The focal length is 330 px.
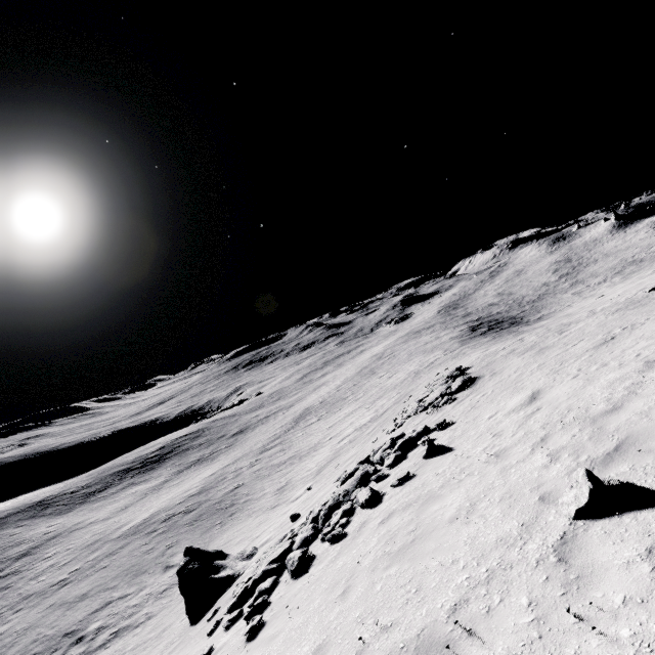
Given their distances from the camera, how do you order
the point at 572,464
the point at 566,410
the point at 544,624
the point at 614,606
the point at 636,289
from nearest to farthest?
the point at 614,606 → the point at 544,624 → the point at 572,464 → the point at 566,410 → the point at 636,289

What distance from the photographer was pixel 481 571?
480 cm

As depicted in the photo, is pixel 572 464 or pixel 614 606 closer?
pixel 614 606

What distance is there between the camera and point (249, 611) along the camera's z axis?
873 centimetres

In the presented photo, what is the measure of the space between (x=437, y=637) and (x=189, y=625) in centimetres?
1340

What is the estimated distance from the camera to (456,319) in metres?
74.9

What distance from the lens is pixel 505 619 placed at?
3.86m

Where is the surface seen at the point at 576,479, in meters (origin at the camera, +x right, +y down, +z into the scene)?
(3.74, 2.28, 4.91)

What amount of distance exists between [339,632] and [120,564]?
25954 mm

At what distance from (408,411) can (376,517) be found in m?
12.0

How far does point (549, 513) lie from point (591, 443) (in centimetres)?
203

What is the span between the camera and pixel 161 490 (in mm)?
41062

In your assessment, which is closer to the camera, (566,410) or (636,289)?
(566,410)

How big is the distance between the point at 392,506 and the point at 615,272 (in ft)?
224

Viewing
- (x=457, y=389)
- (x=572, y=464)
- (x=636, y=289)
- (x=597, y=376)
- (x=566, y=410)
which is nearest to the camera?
(x=572, y=464)

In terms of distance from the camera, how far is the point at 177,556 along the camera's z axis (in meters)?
21.5

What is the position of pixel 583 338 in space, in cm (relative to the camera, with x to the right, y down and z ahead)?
(1171, 49, 1496)

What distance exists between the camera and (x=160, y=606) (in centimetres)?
1683

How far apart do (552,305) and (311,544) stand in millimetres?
53584

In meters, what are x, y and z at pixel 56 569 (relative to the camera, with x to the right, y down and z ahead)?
(-22.50, 20.12, 27.22)

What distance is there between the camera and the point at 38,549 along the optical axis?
33.9m

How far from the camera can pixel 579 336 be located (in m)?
15.8

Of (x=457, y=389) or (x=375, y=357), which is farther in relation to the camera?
(x=375, y=357)
